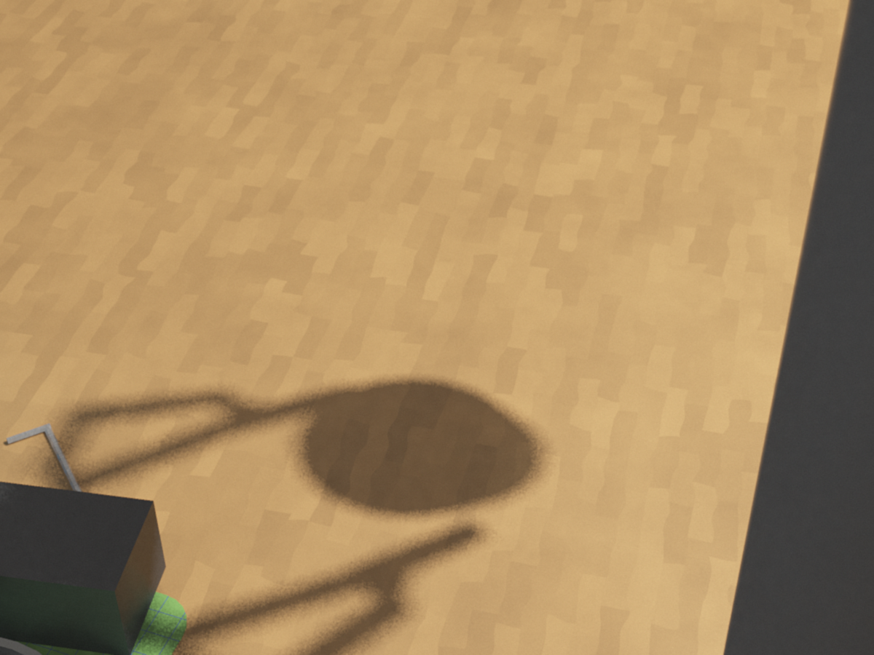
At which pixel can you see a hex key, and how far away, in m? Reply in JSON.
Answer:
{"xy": [55, 447], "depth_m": 0.677}

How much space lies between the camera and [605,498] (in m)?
0.656

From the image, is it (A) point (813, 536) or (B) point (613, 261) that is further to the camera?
(B) point (613, 261)

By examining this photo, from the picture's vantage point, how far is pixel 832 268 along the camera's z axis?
0.171m

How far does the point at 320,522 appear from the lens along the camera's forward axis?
2.118ft

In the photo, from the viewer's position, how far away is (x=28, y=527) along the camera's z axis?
0.588 metres

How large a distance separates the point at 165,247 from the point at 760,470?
2.022 feet

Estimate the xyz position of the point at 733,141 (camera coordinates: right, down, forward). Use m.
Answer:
(0.178, -0.112, 0.877)

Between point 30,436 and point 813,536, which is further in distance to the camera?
point 30,436

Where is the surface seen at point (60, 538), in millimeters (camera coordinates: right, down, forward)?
(-151, 84, 583)

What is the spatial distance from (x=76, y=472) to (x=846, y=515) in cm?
52.6

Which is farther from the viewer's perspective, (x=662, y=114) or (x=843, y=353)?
(x=662, y=114)

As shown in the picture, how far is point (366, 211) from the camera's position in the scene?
32.44 inches

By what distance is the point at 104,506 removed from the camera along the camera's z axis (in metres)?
0.596

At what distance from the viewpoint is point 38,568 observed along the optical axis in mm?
571

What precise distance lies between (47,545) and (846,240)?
1.546ft

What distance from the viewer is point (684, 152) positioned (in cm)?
86.8

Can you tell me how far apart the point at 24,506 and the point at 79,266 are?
219 mm
